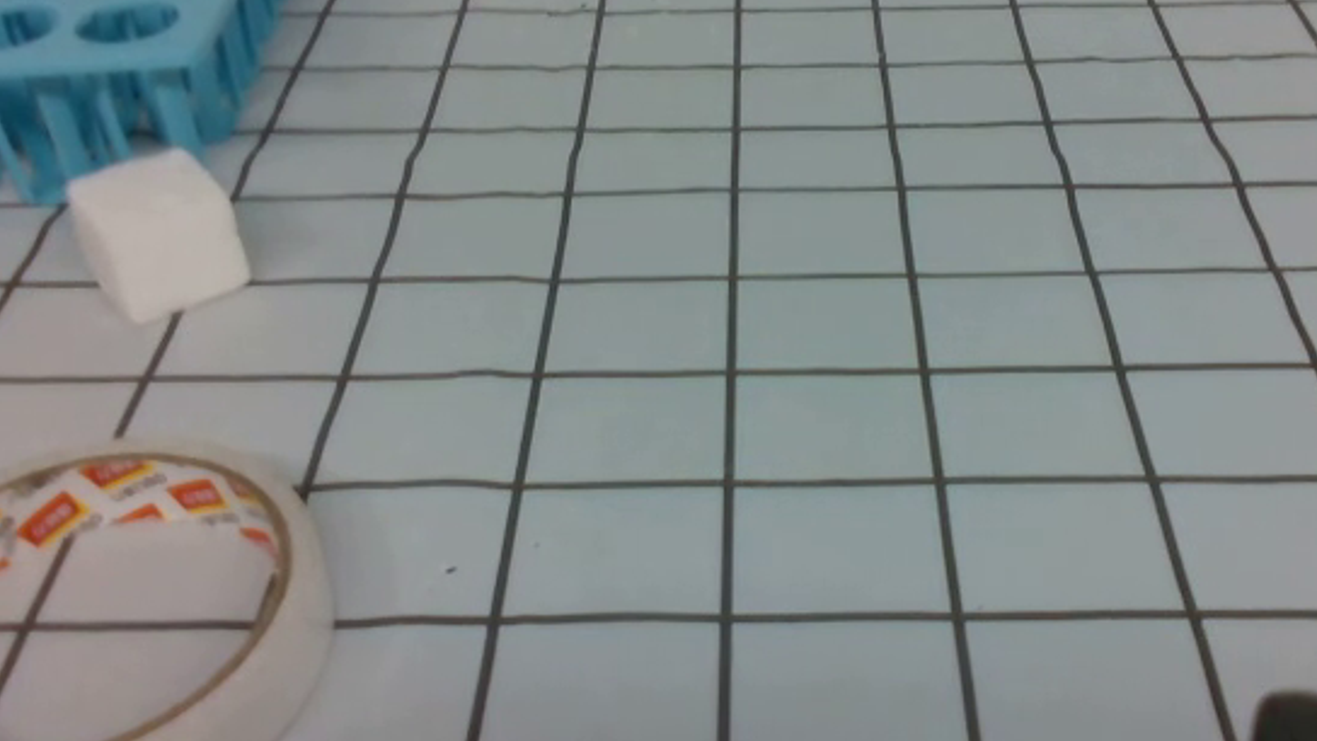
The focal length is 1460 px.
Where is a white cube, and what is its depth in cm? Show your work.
Pixel: (156, 228)
Opposite edges: (132, 161), (186, 307)
Span in pixels = sqrt((186 - 132)^2 + (307 - 161)^2) = 156 px
Physical span: about 3.6 cm
Depth = focal length * physical span / span in pixels = 1460 * 3.6 / 156 = 33.7 cm
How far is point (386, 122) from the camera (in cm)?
41.8
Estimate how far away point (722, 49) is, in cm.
45.1
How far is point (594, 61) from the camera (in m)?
0.445
